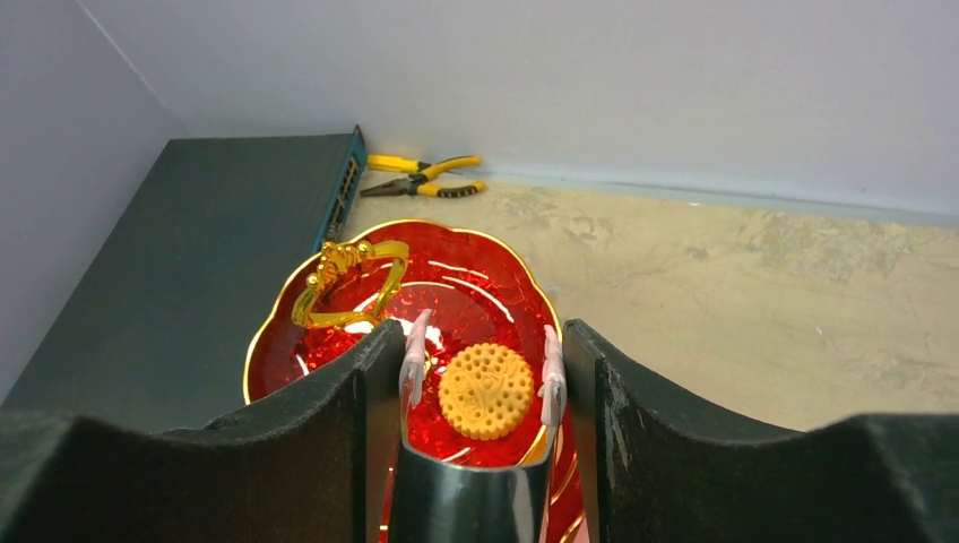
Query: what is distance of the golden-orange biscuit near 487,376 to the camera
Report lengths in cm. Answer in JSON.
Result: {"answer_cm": 24.4}
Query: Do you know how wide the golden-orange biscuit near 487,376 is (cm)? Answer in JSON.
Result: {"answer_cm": 4.6}
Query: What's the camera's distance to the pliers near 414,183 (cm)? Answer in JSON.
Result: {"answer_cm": 62.7}
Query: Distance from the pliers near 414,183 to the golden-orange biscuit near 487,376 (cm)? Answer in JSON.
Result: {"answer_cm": 43.0}
